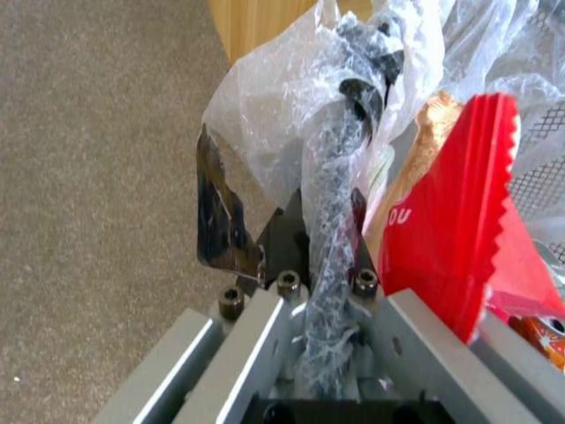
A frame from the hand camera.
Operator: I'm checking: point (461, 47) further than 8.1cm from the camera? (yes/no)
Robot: yes
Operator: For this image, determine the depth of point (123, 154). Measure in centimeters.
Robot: 42.5
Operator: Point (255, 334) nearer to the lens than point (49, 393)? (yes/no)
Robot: yes
